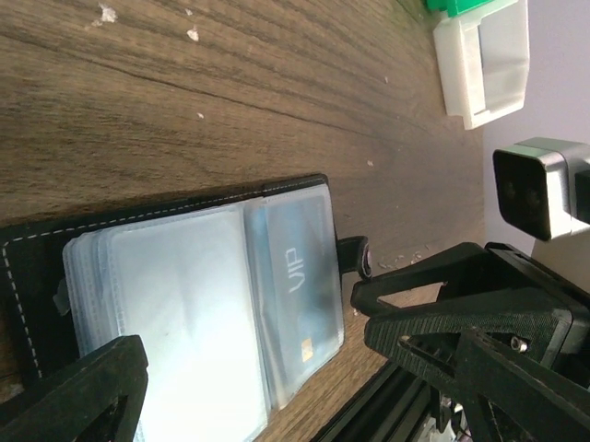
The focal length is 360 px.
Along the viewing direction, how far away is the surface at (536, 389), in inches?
~2.5 inches
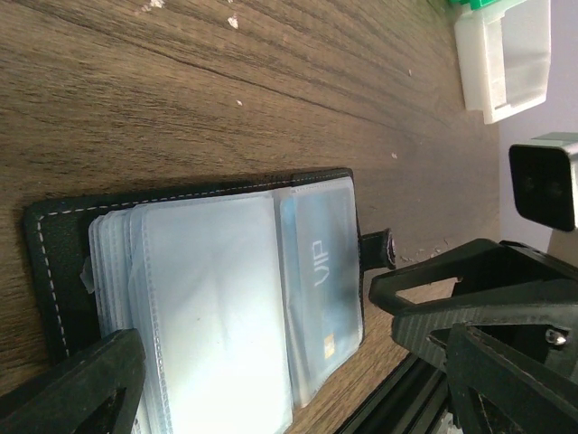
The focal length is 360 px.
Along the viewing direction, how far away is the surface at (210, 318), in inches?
~4.4 inches
